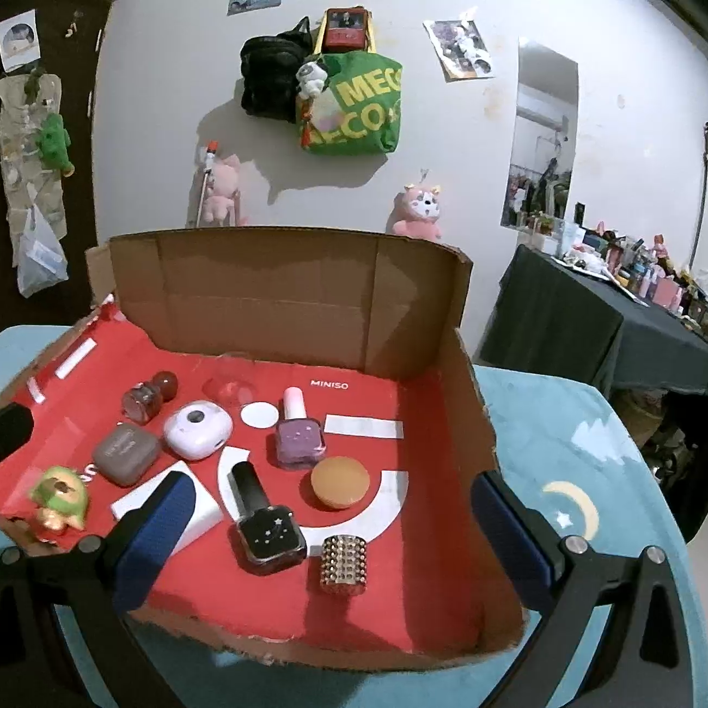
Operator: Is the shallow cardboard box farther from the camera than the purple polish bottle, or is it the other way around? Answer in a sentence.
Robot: Of the shallow cardboard box and the purple polish bottle, the more remote from the camera is the shallow cardboard box.
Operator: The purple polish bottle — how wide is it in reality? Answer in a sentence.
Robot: A gripper closing on the purple polish bottle needs an opening of about 0.032 metres.
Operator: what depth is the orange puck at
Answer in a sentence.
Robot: Judging by eye, the orange puck is 0.207 metres from the camera.
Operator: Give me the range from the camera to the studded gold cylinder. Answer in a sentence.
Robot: From the lens, the studded gold cylinder is about 0.158 metres away.
